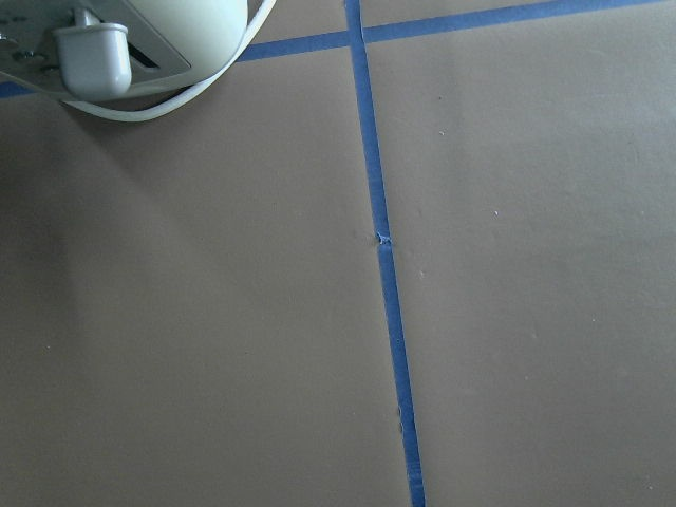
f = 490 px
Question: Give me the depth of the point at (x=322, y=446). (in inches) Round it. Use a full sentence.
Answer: The range from the camera to the point at (x=322, y=446) is 13 inches.

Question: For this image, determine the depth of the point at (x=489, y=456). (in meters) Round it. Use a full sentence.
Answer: The point at (x=489, y=456) appears at a camera distance of 0.34 meters.

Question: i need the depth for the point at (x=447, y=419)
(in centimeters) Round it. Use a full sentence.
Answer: The z-distance from the camera to the point at (x=447, y=419) is 34 centimeters.

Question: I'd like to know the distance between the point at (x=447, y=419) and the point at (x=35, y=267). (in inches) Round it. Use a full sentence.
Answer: The vector from the point at (x=447, y=419) to the point at (x=35, y=267) has a length of 12 inches.

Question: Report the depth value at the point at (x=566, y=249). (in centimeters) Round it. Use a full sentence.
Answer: From the lens, the point at (x=566, y=249) is about 33 centimeters away.

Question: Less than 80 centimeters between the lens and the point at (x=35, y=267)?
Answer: yes

